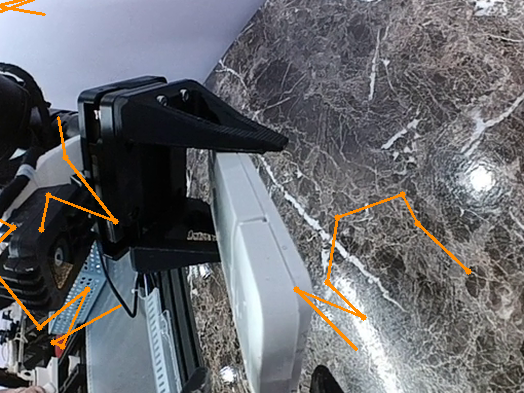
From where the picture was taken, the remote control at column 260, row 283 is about 3.4 inches away.
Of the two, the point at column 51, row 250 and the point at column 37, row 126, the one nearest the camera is the point at column 51, row 250.
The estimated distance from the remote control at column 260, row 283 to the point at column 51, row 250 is 3.2 inches.
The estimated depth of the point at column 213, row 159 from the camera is 6.7 inches.
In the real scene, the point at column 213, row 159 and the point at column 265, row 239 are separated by 3.1 inches, point to point.
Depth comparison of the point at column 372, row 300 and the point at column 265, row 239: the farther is the point at column 372, row 300.
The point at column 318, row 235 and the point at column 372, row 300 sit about 3.2 inches from each other.
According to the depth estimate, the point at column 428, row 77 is 10.3 inches from the camera.
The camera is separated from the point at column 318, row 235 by 12.1 inches.
